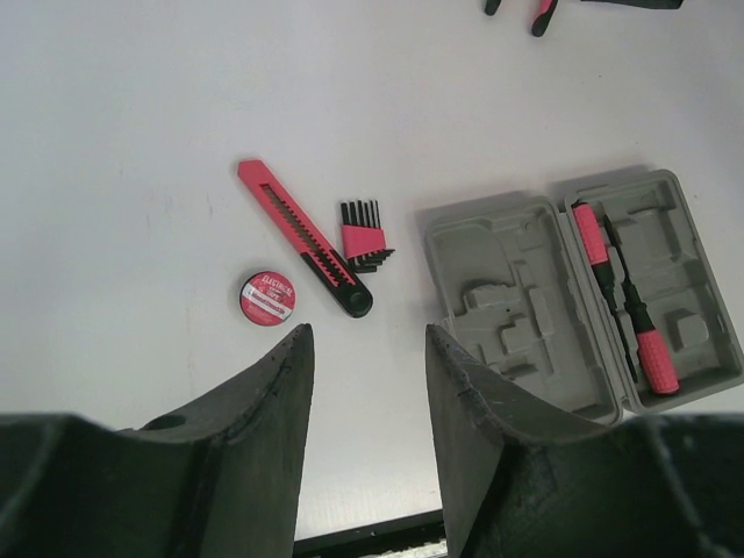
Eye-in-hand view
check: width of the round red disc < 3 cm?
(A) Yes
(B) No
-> (B) No
